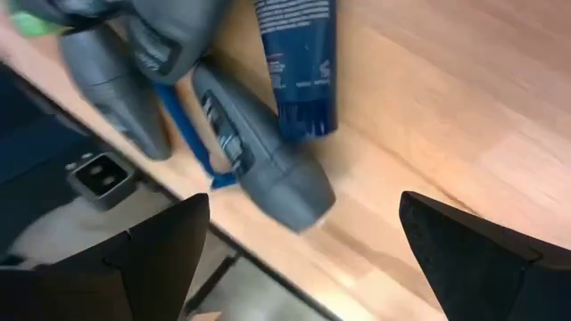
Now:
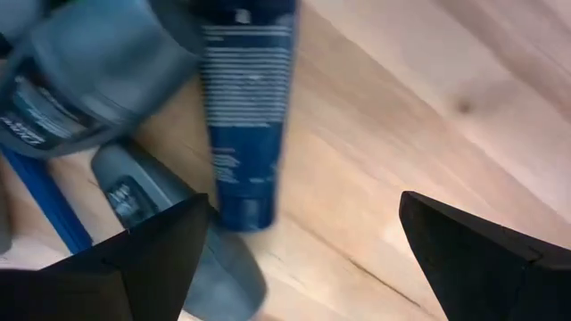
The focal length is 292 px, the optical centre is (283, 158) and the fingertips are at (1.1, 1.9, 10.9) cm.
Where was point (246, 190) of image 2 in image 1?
[294, 95]
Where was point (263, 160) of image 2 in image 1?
[311, 62]
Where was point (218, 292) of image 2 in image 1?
[277, 192]
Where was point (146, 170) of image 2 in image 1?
[221, 84]
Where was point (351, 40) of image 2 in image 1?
out of view
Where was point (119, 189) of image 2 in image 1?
[205, 102]
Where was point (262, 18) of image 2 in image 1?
out of view
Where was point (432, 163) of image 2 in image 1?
[541, 36]
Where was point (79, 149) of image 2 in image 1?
[183, 72]
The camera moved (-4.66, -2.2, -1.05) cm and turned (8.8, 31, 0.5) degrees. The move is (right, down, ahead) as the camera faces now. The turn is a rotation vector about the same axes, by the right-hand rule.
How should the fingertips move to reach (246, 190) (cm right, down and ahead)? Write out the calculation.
Match in image 1: (294, 95)
Lens distortion: small
With the camera's turn undone = (294, 95) rotated by (-8.8, -31, -0.5) degrees = (123, 137)
Shift in x = 123 − 246 = -123 px
Pixels from centre = 123 − 283 = -160 px
Depth = (focal length × move right − pixels from centre × move ahead) / shift = (292 × (-4.66) − (-160) × (-1.05)) / (-123) = (-1360.72 − 168) / (-123) = -1528.72 / (-123) = 12.4 cm
Right of the camera = (x − centre x) × depth / focal length = (246 − 283) × 12.4 / 292 = -1.6 cm
Down from the camera = (y − centre y) × depth / focal length = (190 − 158) × 12.4 / 292 = 1.4 cm
From the fingertips = (right, down, depth) − fingertips = (-1.6, 1.4, 12.4) − (1.1, 1.9, 10.9) = (-2.7, -0.5, 1.5) cm
Between the fingers? no
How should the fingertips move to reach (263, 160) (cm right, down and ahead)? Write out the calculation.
Match in image 1: (311, 62)
Lens distortion: small
With the camera's turn undone = (311, 62) rotated by (-8.8, -31, -0.5) degrees = (145, 104)
Shift in x = 145 − 263 = -118 px
Pixels from centre = 145 − 283 = -138 px
Depth = (focal length × move right − pixels from centre × move ahead) / shift = (292 × (-4.66) − (-138) × (-1.05)) / (-118) = (-1360.72 − 144.9) / (-118) = -1505.62 / (-118) = 12.8 cm
Right of the camera = (x − centre x) × depth / focal length = (263 − 283) × 12.8 / 292 = -0.9 cm
Down from the camera = (y − centre y) × depth / focal length = (160 − 158) × 12.8 / 292 = 0.1 cm
From the fingertips = (right, down, depth) − fingertips = (-0.9, 0.1, 12.8) − (1.1, 1.9, 10.9) = (-2.0, -1.8, 1.9) cm
Between the fingers? no
